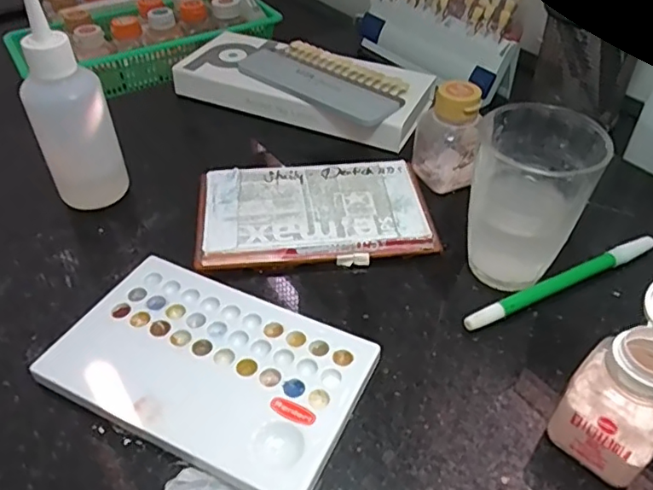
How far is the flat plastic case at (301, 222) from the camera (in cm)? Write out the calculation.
Opposite edges: (195, 227), (430, 214)
True span ~ 15.7 cm
Apparent span = sqrt((430 - 195)**2 + (227 - 214)**2) = 235 px
Focal length ~ 560 px
Depth = focal length * true span / apparent span = 560 * 15.7 / 235 = 37.4 cm
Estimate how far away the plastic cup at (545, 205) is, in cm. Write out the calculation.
Opposite edges: (525, 101), (525, 288)
True span ~ 10.7 cm
Apparent span = 288 - 101 = 187 px
Depth = focal length * true span / apparent span = 560 * 10.7 / 187 = 32.0 cm
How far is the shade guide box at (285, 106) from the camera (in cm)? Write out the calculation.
Opposite edges: (176, 63), (420, 115)
True span ~ 21.6 cm
Apparent span = sqrt((420 - 176)**2 + (115 - 63)**2) = 249 px
Depth = focal length * true span / apparent span = 560 * 21.6 / 249 = 48.6 cm
